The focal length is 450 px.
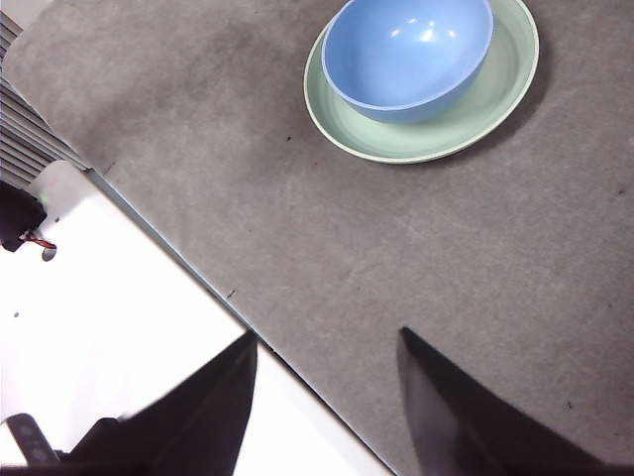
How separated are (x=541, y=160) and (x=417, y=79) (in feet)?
0.426

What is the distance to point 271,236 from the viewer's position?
1.312 feet

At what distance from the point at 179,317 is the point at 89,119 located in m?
0.290

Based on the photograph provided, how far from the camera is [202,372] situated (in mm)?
96

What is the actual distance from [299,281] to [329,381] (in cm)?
8.5

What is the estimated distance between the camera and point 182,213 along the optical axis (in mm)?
439

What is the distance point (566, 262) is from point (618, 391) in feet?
0.289

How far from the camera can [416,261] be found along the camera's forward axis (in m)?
0.351

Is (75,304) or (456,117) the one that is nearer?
(456,117)

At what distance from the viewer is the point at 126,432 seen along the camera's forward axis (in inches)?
2.95

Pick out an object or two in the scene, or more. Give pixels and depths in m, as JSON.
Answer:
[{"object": "plate", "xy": [437, 133], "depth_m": 0.382}, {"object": "bowl", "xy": [408, 54], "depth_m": 0.411}]

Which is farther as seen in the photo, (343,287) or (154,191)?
(154,191)

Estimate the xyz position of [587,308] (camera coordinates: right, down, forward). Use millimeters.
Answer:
(177, 49, 303)

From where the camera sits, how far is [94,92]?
0.546 meters

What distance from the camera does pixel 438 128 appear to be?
38.6cm

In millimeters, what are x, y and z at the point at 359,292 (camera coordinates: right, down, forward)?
(27, 44, 356)

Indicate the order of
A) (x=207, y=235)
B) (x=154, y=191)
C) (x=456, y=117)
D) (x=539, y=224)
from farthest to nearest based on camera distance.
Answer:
(x=154, y=191)
(x=207, y=235)
(x=456, y=117)
(x=539, y=224)

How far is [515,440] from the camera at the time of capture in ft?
0.235
